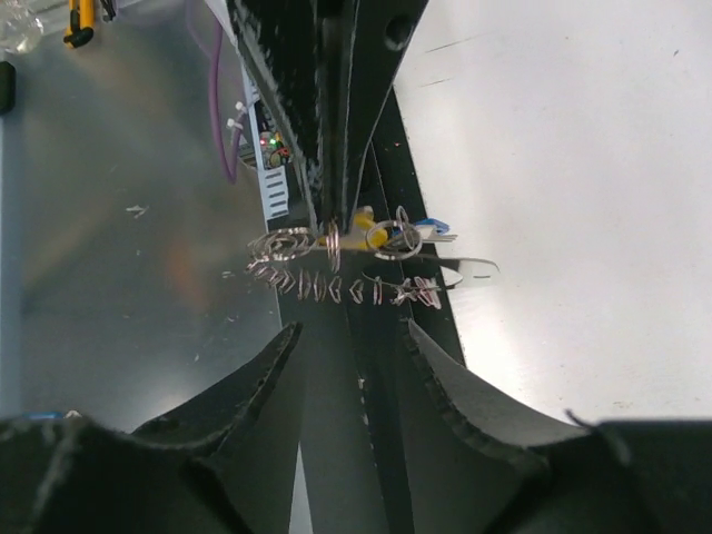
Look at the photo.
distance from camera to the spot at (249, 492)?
2.5in.
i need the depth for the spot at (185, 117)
22.3in.
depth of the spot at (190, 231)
20.7in.
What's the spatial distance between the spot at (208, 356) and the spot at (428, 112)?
13.4in.
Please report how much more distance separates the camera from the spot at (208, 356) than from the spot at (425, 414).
15.7in.
